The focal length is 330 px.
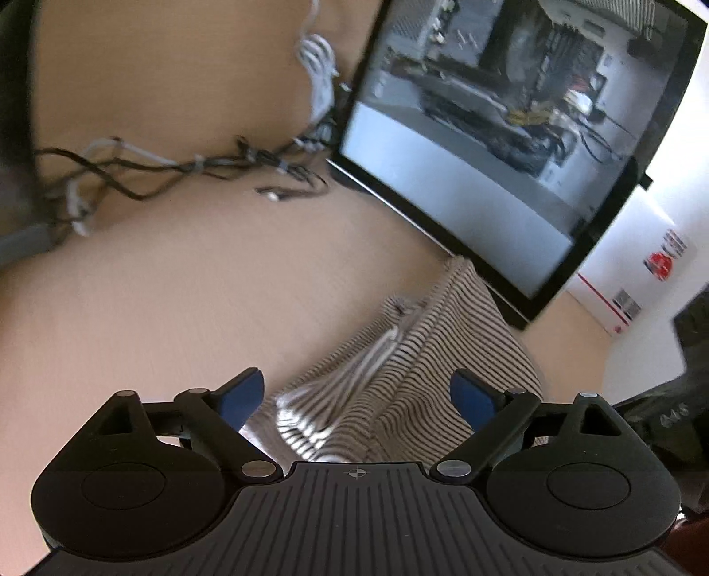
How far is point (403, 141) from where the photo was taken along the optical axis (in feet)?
1.20

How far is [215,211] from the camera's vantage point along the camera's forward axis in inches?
13.19

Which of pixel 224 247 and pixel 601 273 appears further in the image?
pixel 601 273

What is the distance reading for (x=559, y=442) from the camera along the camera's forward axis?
0.06 meters

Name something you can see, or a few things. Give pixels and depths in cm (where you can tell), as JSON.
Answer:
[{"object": "glass side panel", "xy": [488, 145]}, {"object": "wooden desk", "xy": [186, 309], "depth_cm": 24.2}]

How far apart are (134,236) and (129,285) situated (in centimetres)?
6.7

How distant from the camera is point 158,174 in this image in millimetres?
336

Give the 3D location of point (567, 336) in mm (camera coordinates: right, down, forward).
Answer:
(280, 53, 374)

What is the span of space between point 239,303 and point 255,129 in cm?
28.3

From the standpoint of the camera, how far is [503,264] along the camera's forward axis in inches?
12.63

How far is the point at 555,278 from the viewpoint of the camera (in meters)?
0.28

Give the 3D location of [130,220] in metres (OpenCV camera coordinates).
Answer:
(-0.234, -0.079, 0.285)

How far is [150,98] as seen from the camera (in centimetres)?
27.6

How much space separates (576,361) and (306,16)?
562 mm

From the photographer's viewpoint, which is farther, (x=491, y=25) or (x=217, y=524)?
(x=491, y=25)

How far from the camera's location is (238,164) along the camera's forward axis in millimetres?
400

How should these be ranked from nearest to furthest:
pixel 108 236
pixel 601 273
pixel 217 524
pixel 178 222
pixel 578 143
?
pixel 217 524 < pixel 578 143 < pixel 108 236 < pixel 178 222 < pixel 601 273

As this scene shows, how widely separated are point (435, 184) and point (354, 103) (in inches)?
6.48
